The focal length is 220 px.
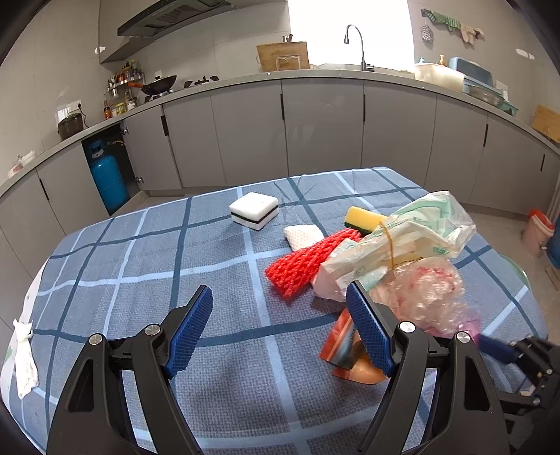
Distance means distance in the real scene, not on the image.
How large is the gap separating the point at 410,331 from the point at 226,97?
1.295 metres

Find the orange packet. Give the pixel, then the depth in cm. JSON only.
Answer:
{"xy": [354, 364], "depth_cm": 14.9}

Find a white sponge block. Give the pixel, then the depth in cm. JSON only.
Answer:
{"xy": [254, 210], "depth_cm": 30.4}

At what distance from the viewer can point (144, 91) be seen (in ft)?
3.937

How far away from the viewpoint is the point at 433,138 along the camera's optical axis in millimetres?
890

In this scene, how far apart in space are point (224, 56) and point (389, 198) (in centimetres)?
175.0

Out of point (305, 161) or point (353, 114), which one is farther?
point (305, 161)

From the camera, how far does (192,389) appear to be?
0.469ft

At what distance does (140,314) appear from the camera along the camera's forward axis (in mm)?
209

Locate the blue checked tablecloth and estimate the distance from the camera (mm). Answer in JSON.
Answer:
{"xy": [140, 252], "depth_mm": 301}

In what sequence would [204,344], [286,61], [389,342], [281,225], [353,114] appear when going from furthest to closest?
[286,61], [353,114], [281,225], [204,344], [389,342]

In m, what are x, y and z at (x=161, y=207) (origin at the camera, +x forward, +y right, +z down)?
(0.407, -0.244, -0.046)

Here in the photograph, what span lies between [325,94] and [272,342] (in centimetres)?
111.8

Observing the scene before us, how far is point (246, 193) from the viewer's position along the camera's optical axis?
0.408 m

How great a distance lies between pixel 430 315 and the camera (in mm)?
127

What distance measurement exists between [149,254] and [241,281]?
0.169m

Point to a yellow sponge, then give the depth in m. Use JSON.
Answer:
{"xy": [364, 219], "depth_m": 0.249}

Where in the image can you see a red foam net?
(301,263)

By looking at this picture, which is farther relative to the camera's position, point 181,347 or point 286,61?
point 286,61

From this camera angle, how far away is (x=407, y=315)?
0.137 m

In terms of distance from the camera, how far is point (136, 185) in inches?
63.90

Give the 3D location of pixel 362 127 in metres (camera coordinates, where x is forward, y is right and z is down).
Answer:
(0.988, 0.448, -0.539)

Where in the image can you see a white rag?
(25, 354)
